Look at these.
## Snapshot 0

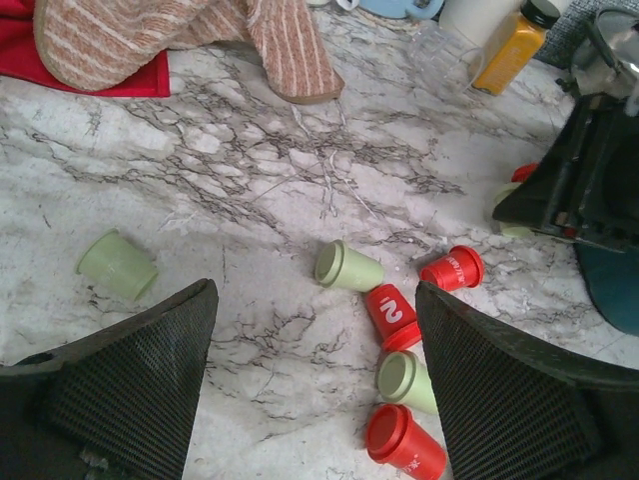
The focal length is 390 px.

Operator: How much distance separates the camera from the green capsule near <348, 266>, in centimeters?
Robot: 26.7 centimeters.
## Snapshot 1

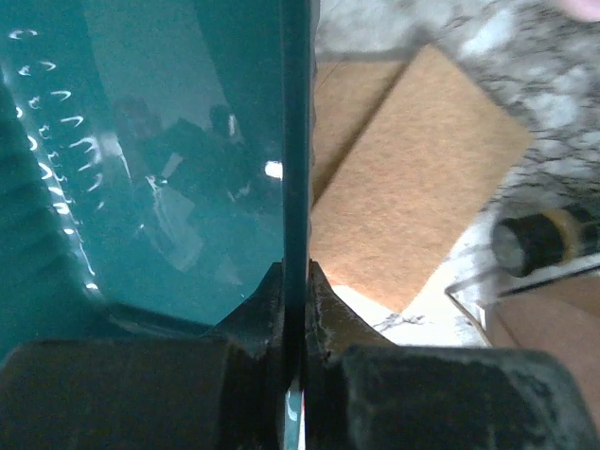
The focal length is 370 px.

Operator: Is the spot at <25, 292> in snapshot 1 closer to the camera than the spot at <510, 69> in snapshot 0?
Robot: Yes.
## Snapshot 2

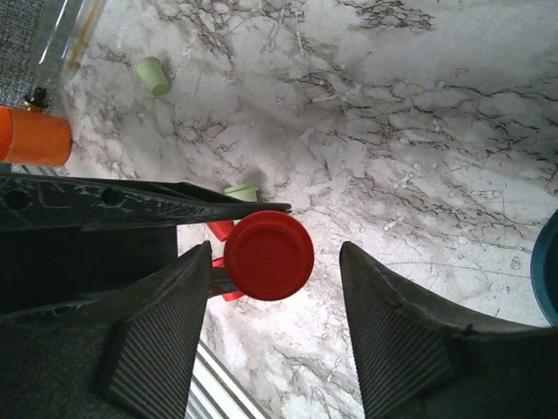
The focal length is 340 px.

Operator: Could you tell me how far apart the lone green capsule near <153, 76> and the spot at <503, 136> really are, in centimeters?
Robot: 37.0 centimeters.
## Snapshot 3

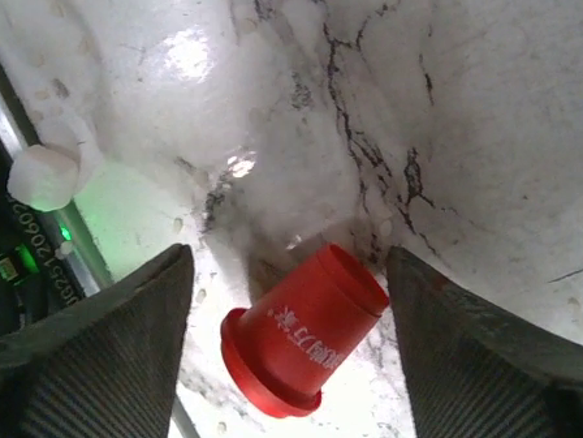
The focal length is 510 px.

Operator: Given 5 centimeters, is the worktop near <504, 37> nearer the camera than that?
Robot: No.
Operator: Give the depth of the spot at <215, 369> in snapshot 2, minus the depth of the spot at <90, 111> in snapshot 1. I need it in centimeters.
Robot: 18.0 centimeters.
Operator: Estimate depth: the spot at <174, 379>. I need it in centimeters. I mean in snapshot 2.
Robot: 9.5 centimeters.
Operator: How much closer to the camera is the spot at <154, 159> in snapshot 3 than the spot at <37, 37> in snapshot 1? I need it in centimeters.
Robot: 3.5 centimeters.
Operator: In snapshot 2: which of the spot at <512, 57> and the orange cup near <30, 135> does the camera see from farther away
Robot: The orange cup near <30, 135>.
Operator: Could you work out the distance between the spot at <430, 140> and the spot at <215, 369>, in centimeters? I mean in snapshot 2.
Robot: 32.4 centimeters.
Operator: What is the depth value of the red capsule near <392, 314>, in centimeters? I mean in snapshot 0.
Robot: 26.6 centimeters.
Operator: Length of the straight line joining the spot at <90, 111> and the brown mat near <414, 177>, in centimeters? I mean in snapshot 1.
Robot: 19.2 centimeters.
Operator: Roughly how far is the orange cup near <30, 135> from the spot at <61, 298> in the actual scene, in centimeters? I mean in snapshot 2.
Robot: 47.0 centimeters.
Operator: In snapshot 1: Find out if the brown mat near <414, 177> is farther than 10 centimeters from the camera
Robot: Yes.
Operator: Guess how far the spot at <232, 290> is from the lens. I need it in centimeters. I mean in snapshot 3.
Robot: 16.5 centimeters.
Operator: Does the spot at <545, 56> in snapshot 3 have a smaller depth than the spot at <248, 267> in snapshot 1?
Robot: Yes.
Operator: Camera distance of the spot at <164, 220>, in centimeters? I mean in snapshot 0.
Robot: 27.6 centimeters.
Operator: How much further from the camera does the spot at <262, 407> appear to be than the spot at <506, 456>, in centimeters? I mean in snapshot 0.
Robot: 15.7 centimeters.
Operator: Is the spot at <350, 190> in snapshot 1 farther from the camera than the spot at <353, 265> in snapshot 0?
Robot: No.
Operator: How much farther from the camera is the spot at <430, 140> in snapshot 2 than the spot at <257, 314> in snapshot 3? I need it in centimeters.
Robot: 12.9 centimeters.
